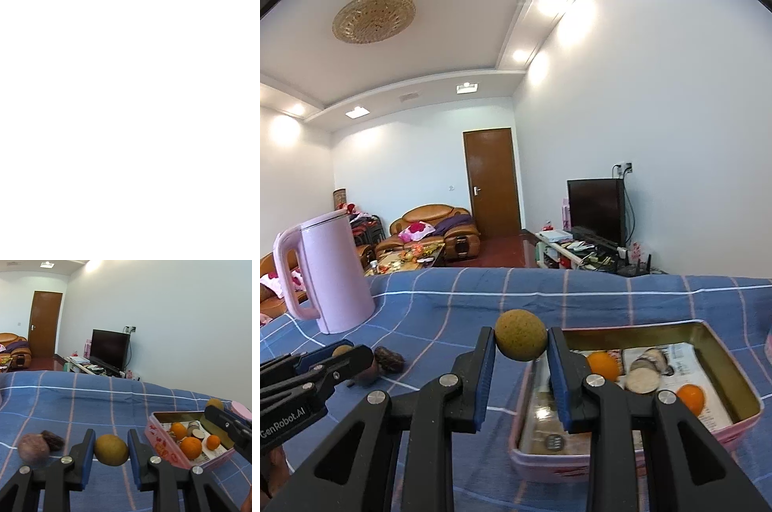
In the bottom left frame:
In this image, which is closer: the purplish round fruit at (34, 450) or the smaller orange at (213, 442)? the purplish round fruit
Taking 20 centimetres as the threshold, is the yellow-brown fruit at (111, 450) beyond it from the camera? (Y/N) N
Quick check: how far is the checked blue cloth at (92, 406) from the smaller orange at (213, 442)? about 29.1 centimetres
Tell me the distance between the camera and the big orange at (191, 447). about 21.9 centimetres
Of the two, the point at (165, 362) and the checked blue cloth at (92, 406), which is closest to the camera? the checked blue cloth at (92, 406)
